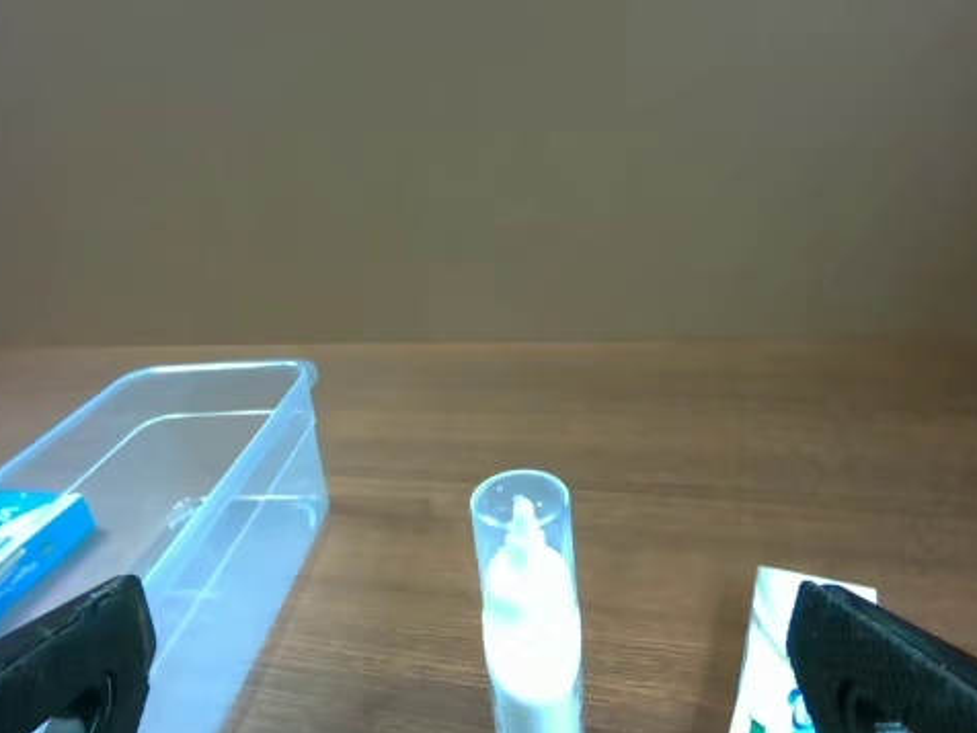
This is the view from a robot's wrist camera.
Lateral shift needed to align the end effector with the container at (187,454)? Use inches. Tell me briefly.
Just about 7.7 inches left.
How far the fingers are from the bottle at (520,499)? Use inches. Tell me briefly.
Looks like 3.9 inches.
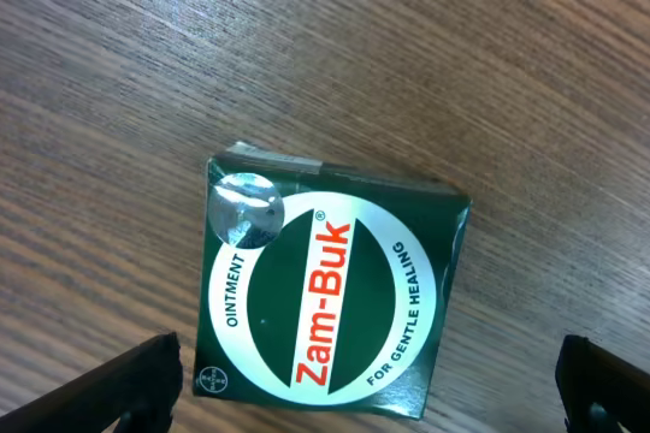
Lateral shift needed to align the end effector with the green Zam-Buk box at (335,239)? Use inches. Tell me briefly.
Just about 0.3 inches left.
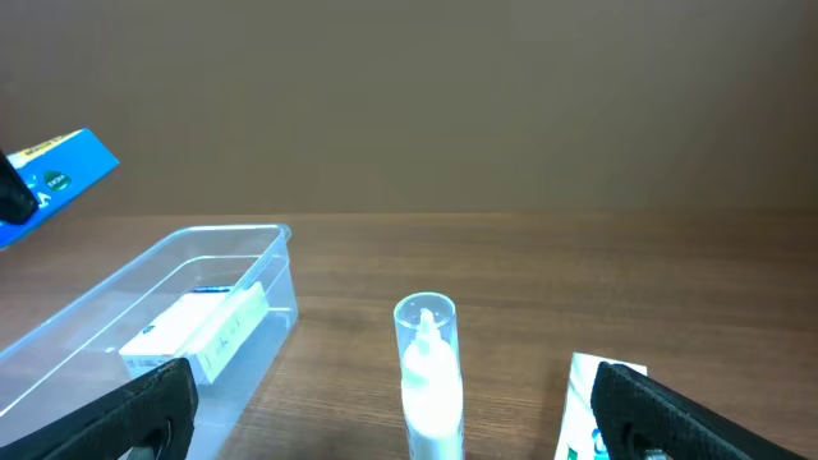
Lateral shift needed to align the end effector with the container at (64,368)? Use inches. Tell me briefly.
Just about 10.0 inches left.
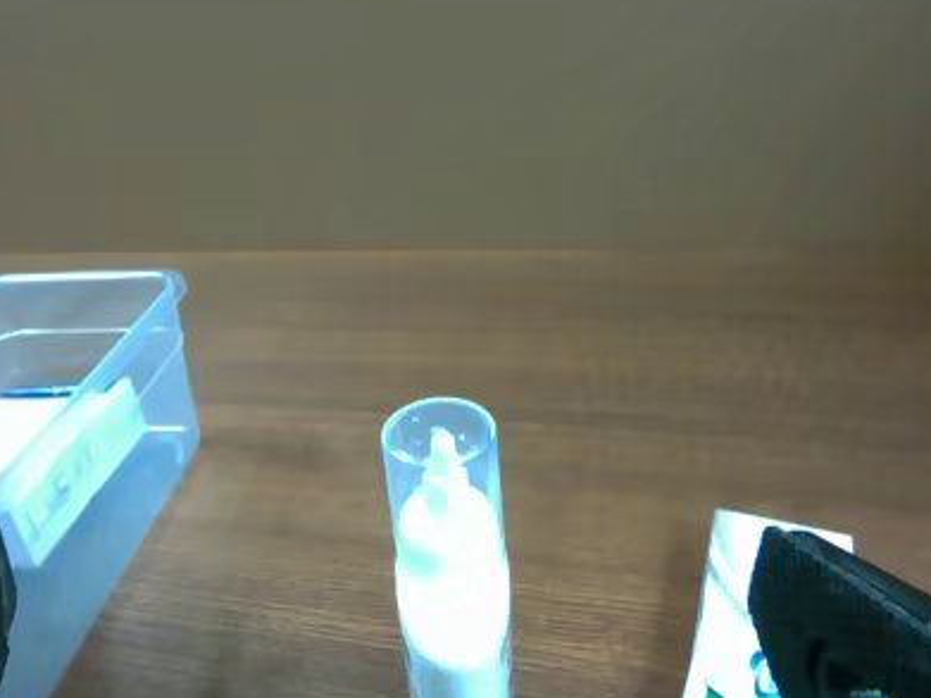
Lateral shift needed to align the end effector with the bottle at (448,568)? Use inches. Tell me briefly.
Just about 0.4 inches right.
